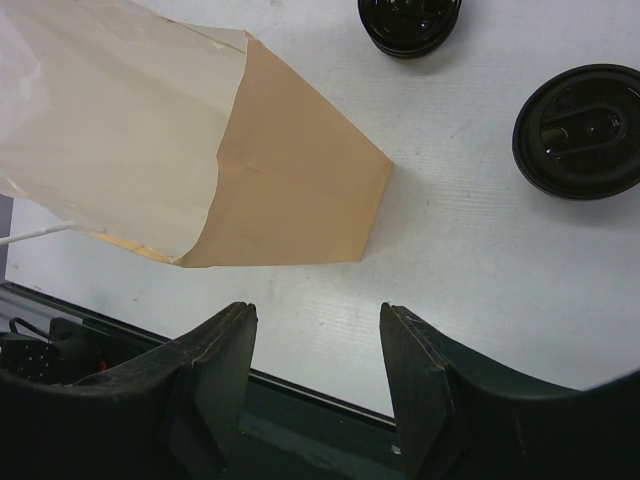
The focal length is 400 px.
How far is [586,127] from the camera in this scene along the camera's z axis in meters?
0.248

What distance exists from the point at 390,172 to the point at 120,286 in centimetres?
42.0

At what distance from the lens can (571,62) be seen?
343mm

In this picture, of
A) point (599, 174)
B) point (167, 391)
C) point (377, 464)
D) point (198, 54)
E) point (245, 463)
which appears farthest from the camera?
point (245, 463)

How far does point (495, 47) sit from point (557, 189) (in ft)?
0.594

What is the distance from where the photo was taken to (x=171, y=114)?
18.8 cm

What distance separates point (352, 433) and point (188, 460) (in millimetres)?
383

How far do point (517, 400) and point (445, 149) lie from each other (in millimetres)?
365

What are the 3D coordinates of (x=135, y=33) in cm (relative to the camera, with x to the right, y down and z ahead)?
(-9.2, -10.3, 19.6)

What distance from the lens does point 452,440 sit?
7.3 centimetres

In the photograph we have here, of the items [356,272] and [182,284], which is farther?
[182,284]

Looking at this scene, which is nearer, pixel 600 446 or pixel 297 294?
pixel 600 446

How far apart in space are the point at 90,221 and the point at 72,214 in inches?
0.50

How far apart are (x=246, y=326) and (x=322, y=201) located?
173 mm

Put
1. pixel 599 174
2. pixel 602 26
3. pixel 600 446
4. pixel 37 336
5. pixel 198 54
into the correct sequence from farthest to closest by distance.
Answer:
pixel 37 336 > pixel 602 26 > pixel 599 174 > pixel 198 54 > pixel 600 446

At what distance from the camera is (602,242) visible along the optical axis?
0.331 m

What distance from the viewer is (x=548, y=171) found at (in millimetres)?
258

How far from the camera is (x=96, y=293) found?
1.941 feet

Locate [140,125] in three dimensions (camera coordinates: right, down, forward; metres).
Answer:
(-0.090, -0.057, 0.198)

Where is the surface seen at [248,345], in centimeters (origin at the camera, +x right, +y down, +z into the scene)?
(-2.3, 3.5, 13.1)

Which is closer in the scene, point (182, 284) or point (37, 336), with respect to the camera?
point (182, 284)

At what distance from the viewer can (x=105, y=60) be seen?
21.2 centimetres

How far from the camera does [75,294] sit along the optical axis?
2.005 ft
